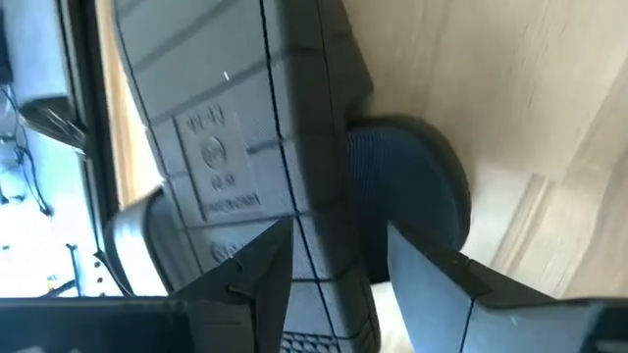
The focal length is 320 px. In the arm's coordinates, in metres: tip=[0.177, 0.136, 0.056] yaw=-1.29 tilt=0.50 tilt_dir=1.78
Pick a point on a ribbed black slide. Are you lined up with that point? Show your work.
Ribbed black slide: pixel (247, 75)
Where the gripper would land: (389, 189)
Gap right in the image ≈ -0.043 m
Gap up in the image ≈ 0.053 m
Image right, in the arm's axes = (cos(yaw), sin(yaw)) = (cos(-1.29), sin(-1.29)) = (0.277, -0.961)
Image up, in the arm's axes = (-sin(yaw), cos(yaw)) = (0.961, 0.277)
Move = gap right × image right + gap up × image up = -0.043 × (0.277, -0.961) + 0.053 × (0.961, 0.277) = (0.039, 0.056) m
Target = tip + move = (0.177, 0.136) + (0.039, 0.056) = (0.216, 0.192) m
Length of the move = √(0.039² + 0.056²) = 0.068 m
Lined up (within 0.02 m)? 0.068 ≥ 0.02, so no
